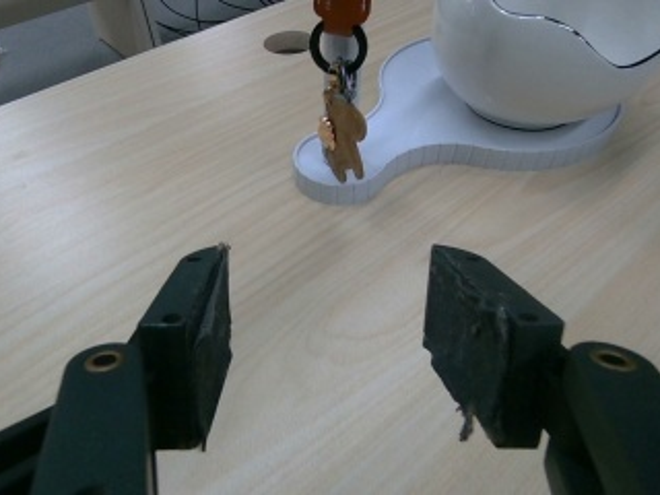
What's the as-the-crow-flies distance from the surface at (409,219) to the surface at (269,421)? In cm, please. 14.1 centimeters
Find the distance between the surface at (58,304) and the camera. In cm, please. 22.2 centimeters
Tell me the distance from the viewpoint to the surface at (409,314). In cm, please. 22.7 centimeters
